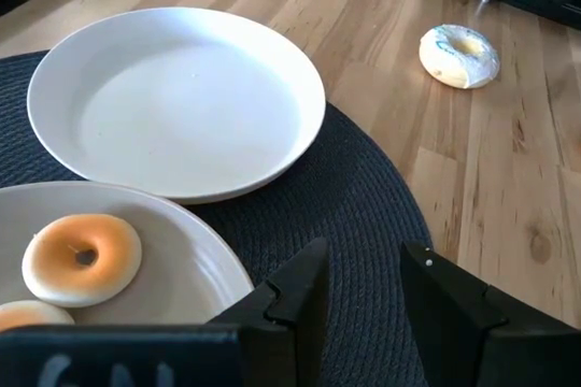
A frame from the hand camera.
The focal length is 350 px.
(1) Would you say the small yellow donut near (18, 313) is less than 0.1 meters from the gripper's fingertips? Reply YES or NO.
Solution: NO
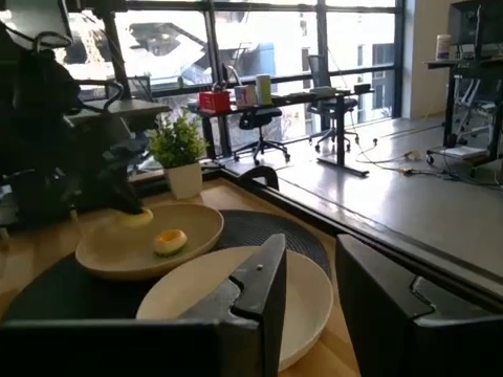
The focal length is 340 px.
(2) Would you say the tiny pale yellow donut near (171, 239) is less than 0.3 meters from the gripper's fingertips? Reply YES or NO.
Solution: NO
